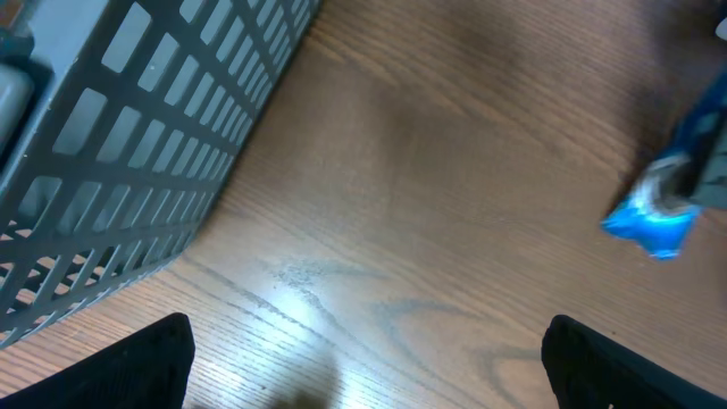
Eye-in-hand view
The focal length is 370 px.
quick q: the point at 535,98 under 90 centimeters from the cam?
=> yep
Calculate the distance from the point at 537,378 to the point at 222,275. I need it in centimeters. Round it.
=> 33
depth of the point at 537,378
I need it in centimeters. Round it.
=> 37
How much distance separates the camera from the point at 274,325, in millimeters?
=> 358
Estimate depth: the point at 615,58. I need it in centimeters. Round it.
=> 38
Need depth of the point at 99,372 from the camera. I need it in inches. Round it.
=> 3
